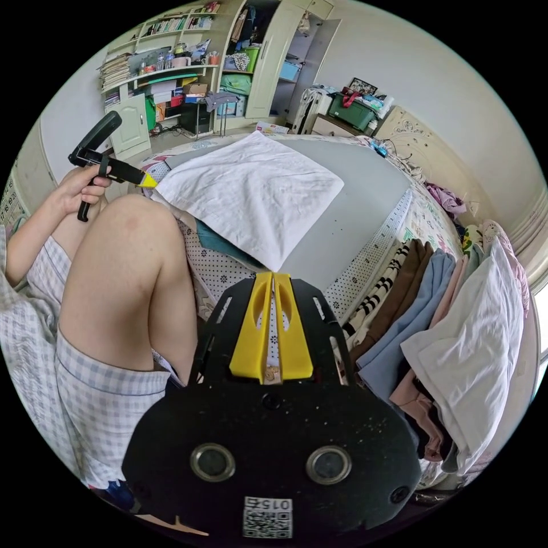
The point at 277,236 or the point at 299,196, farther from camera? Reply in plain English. The point at 299,196 is farther.
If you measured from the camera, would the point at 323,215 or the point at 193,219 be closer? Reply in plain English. It's the point at 193,219.
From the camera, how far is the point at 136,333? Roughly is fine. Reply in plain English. I'd say 24 cm.
